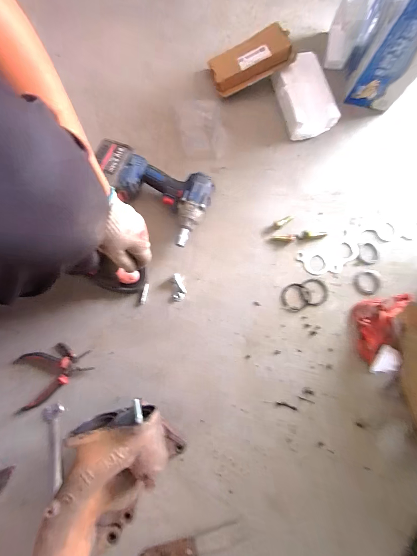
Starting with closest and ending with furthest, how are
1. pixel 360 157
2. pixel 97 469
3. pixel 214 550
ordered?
pixel 97 469
pixel 214 550
pixel 360 157

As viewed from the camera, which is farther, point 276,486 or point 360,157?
point 360,157

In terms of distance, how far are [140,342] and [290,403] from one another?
1.106ft

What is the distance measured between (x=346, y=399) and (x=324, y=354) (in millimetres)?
93

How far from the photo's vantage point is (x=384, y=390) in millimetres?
506

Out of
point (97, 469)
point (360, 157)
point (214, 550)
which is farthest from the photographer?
point (360, 157)

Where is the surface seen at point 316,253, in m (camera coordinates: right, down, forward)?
(0.254, -0.057, 0.561)

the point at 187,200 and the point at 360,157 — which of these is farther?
the point at 360,157

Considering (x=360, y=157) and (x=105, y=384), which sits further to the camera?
(x=360, y=157)

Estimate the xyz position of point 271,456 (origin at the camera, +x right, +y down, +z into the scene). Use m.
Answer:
(0.122, 0.346, 0.465)

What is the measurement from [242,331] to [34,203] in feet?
1.493

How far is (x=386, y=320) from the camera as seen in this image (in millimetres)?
521

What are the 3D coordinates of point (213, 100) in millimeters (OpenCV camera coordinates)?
(12, -461, 624)

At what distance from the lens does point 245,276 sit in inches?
21.57

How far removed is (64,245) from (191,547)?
1.853 feet

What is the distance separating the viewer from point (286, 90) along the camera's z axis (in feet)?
1.970

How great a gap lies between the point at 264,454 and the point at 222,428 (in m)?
0.091

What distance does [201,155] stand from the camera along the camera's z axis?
604 mm

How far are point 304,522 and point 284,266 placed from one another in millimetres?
499

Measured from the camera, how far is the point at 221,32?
69.5 centimetres

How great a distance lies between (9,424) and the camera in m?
0.473

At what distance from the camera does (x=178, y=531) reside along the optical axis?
434 mm

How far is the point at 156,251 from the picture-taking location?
1.823 ft
